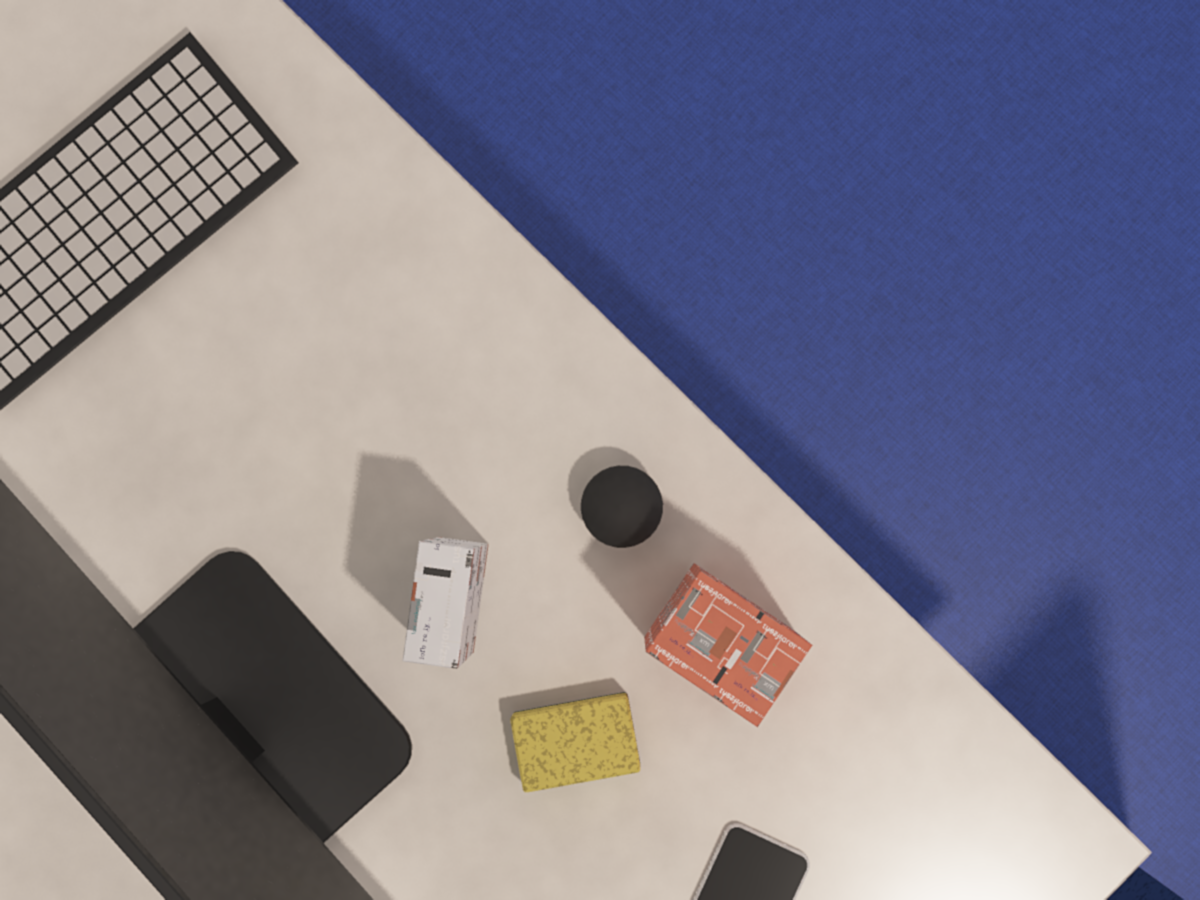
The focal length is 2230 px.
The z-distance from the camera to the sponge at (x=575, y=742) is 5.5 ft.
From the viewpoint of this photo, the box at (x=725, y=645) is 5.1 ft away.
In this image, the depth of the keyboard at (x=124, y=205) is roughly 5.6 ft.
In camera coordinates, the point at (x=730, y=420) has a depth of 7.8 ft.
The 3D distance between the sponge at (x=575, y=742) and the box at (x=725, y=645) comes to 0.6 ft.
